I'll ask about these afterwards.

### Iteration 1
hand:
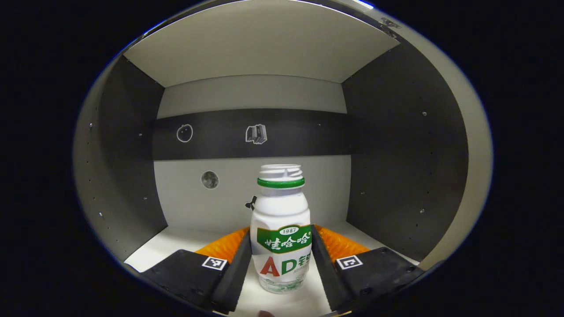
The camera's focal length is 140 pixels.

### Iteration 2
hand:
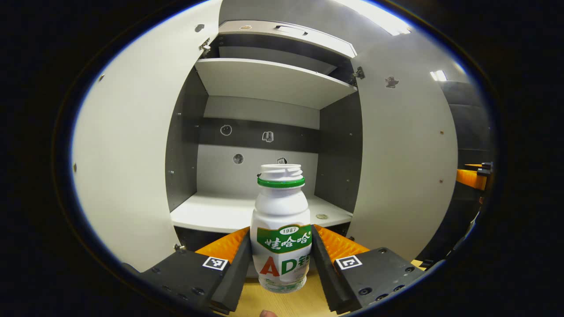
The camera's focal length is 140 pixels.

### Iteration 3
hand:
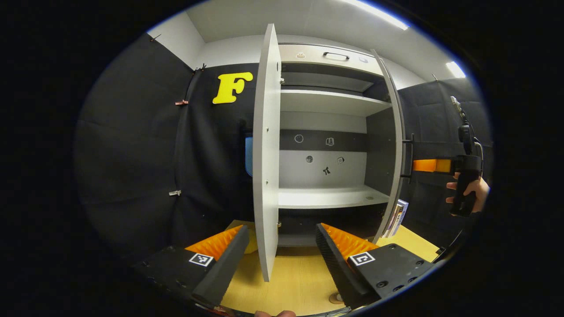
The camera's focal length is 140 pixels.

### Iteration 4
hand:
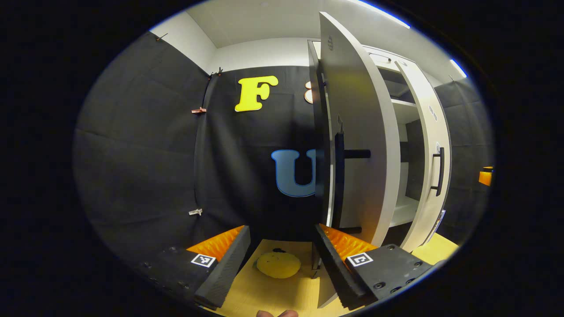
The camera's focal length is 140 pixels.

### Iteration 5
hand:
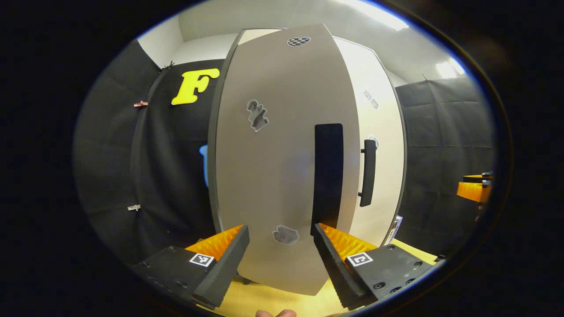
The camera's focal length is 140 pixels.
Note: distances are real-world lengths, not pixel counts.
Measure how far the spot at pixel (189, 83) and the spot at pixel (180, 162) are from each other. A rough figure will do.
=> Between the spot at pixel (189, 83) and the spot at pixel (180, 162), the distance is 0.58 meters.
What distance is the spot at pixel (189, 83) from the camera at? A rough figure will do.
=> The spot at pixel (189, 83) lies at roughly 0.63 meters from the camera.
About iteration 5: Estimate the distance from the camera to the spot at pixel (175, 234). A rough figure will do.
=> The camera sees the spot at pixel (175, 234) at a depth of 0.56 meters.
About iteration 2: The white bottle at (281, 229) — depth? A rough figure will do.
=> The distance from the camera to the white bottle at (281, 229) is 0.10 meters.
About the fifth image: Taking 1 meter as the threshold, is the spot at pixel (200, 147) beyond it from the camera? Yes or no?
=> No
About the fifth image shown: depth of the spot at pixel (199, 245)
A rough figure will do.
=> The spot at pixel (199, 245) has a depth from the camera of 0.08 meters.
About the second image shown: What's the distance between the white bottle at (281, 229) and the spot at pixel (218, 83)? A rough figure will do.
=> The estimated distance from the spot at pixel (218, 83) to the white bottle at (281, 229) is 0.52 meters.
